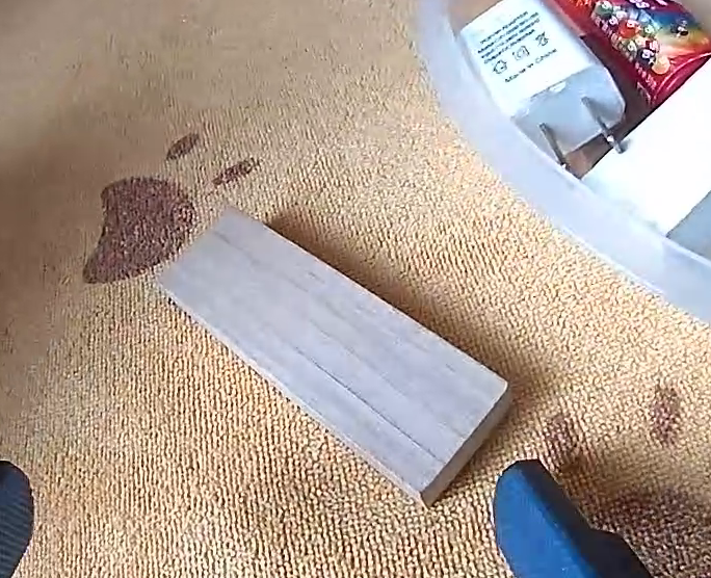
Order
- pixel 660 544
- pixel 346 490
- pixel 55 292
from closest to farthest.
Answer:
pixel 660 544 < pixel 346 490 < pixel 55 292

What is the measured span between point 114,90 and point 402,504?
7.89 inches

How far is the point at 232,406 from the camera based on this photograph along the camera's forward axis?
0.502 ft

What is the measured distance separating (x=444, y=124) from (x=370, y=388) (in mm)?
93

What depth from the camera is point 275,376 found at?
0.460 feet

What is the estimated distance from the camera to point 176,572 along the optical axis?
0.433 ft

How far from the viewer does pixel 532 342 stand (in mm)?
146

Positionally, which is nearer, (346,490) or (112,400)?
(346,490)

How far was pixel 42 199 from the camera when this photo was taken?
0.215m

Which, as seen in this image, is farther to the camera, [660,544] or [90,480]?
[90,480]

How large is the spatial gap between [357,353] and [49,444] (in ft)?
0.294

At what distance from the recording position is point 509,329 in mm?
149

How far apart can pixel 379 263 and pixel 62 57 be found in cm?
20.8

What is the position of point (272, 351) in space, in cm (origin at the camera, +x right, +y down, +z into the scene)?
(-1.9, 1.4, 14.4)

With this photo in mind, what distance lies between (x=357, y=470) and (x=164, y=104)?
15.9 centimetres

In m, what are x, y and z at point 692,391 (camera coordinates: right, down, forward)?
(0.077, 0.023, 0.130)

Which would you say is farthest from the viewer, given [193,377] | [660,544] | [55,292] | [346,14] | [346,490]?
[346,14]

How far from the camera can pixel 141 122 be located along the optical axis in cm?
22.5

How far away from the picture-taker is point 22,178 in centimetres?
22.5

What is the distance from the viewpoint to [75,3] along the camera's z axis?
12.02 inches

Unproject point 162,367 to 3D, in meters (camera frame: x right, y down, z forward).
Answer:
(-0.050, 0.021, 0.163)

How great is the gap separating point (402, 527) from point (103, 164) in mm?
164

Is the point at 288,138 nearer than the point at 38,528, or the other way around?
the point at 38,528
